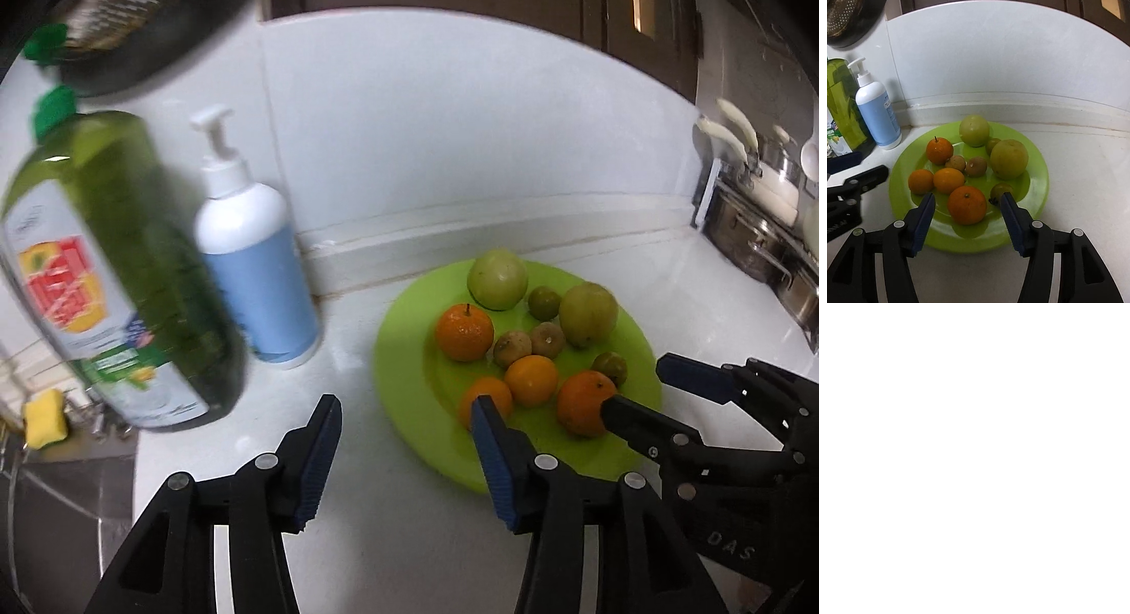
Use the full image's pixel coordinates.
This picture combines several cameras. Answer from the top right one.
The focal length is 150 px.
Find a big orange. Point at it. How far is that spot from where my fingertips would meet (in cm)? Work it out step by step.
Where the fingertips would meet: at (968, 196), depth ≈ 12.9 cm
Big orange: at (967, 204), depth ≈ 14.0 cm
Ahead = object depth − fingertip depth = 14.0 − 12.9 = 1.1 cm
Right of the fingertips ≈ -0.2 cm
Down from the fingertips ≈ 1.2 cm
Straight-line distance = √(ahead² + right² + down²) = √(1.1² + (-0.2)² + 1.2²) = 1.6 cm
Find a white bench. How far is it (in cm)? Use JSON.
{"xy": [1086, 206], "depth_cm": 15.1}
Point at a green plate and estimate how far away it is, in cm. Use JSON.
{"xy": [1035, 182], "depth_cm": 17.5}
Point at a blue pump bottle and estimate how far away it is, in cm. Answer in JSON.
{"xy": [877, 114], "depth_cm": 21.7}
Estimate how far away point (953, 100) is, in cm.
29.0
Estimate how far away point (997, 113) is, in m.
0.287
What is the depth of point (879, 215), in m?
0.175
